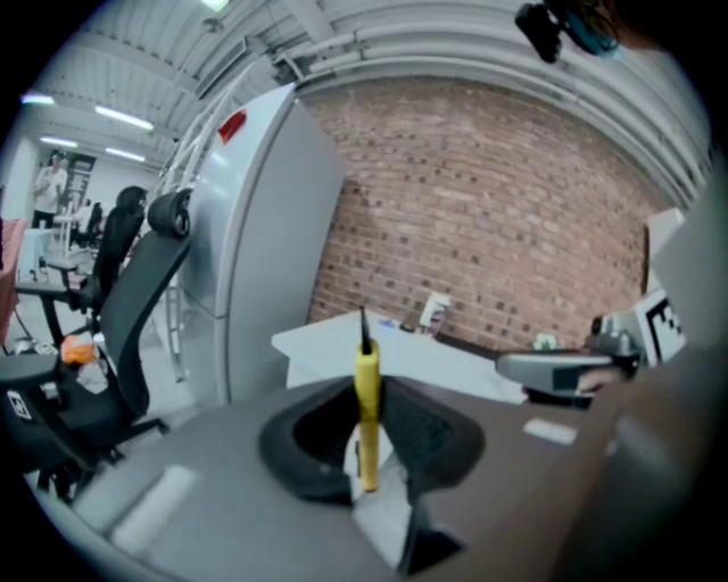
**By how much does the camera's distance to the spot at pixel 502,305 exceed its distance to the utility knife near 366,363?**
578 mm

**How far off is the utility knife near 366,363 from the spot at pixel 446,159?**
1054 mm

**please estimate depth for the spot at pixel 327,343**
426 mm

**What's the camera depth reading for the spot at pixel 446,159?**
720 mm

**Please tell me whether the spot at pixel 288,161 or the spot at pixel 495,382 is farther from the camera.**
The spot at pixel 288,161

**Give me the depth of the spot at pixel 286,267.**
682 mm

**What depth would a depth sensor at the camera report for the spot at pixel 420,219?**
788 mm

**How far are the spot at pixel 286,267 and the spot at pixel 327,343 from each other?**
418 mm

